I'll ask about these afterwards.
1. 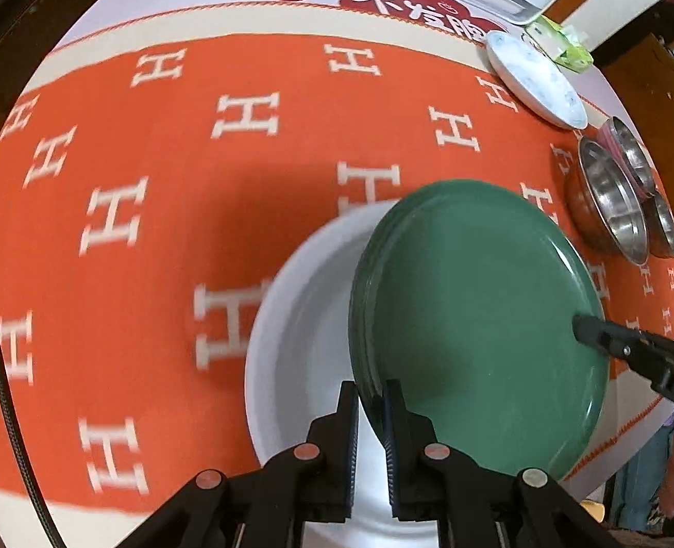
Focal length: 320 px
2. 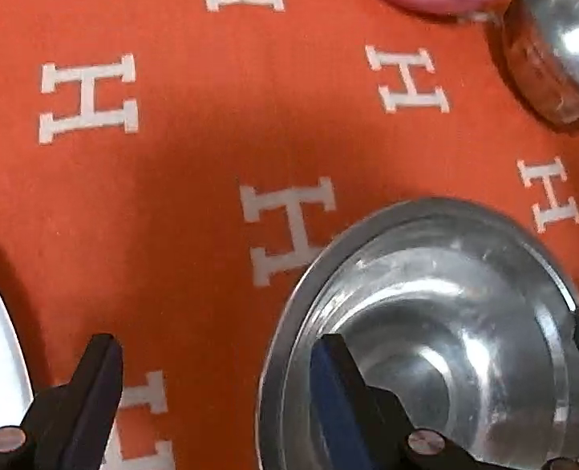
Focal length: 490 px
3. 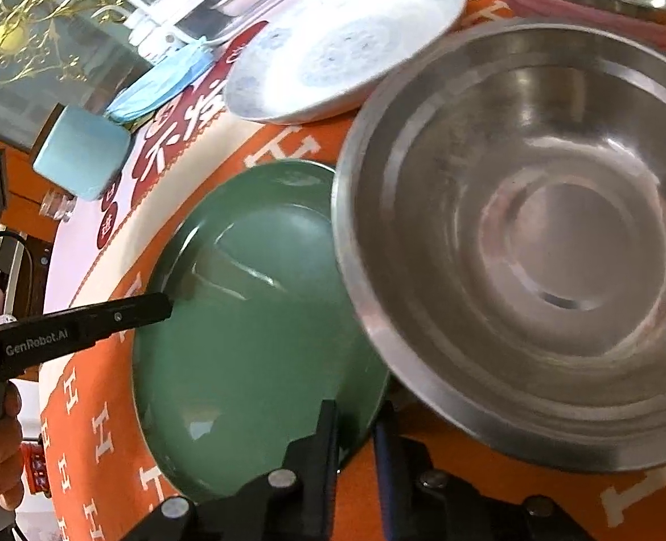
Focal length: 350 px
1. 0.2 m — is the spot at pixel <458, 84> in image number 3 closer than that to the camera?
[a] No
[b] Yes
[b]
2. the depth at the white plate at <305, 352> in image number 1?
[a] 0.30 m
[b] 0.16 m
[b]
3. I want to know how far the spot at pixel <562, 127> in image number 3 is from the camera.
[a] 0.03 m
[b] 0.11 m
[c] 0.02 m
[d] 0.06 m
[b]
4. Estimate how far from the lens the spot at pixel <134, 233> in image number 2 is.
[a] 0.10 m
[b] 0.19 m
[b]
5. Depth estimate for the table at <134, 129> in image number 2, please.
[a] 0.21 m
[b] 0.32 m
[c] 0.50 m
[a]
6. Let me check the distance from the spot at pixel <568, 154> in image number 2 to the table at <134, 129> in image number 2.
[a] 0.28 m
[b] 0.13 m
[a]
